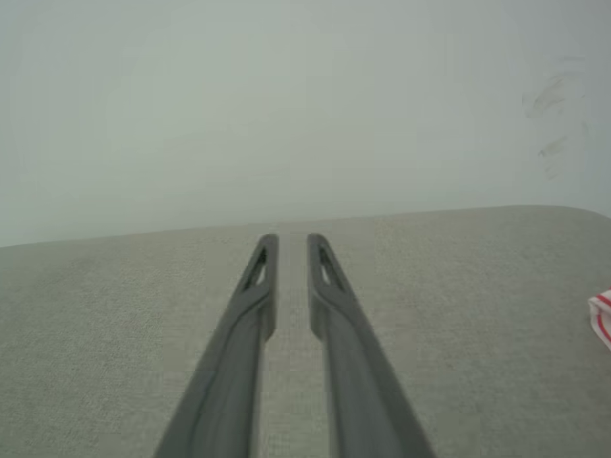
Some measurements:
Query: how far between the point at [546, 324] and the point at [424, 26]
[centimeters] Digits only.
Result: 45.3
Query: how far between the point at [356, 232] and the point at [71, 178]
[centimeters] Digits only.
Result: 62.7
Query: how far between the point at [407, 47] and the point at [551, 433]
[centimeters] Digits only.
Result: 51.5
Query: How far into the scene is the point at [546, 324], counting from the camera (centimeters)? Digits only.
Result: 25.1
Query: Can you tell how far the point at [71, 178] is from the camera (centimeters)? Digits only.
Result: 65.8
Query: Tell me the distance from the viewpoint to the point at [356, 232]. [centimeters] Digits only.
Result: 41.5
